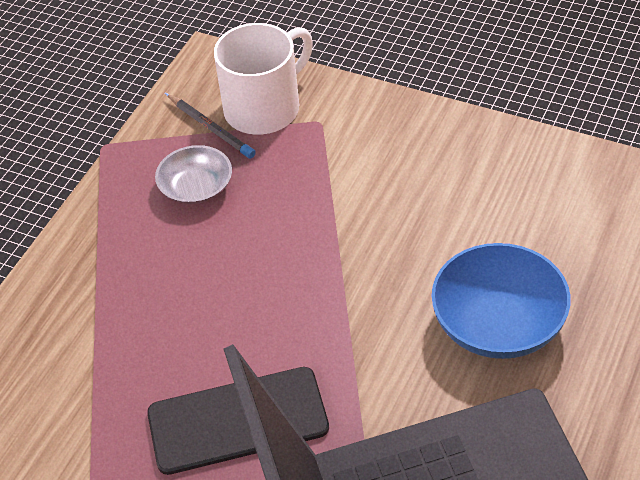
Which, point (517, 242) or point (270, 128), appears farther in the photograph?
point (270, 128)

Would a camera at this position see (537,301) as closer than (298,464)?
No

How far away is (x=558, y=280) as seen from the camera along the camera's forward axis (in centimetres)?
114.6

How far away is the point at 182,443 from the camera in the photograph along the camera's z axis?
108.6cm

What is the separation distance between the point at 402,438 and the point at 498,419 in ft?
0.275

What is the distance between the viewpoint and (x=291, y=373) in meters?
1.126

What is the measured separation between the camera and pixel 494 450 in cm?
105.9

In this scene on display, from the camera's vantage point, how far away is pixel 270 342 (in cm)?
116.0

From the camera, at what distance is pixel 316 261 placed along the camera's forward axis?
1.219 metres

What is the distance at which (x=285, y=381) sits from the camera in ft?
3.678

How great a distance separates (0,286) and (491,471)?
507mm

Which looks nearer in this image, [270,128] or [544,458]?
[544,458]

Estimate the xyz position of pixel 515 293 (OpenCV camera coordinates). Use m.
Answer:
(0.182, 0.050, 1.176)

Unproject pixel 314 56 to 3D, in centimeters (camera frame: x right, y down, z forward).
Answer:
(-1.0, -34.6, 238.8)

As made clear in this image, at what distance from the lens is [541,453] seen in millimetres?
1054

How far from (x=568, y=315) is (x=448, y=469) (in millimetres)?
206

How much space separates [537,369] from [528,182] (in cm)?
22.7
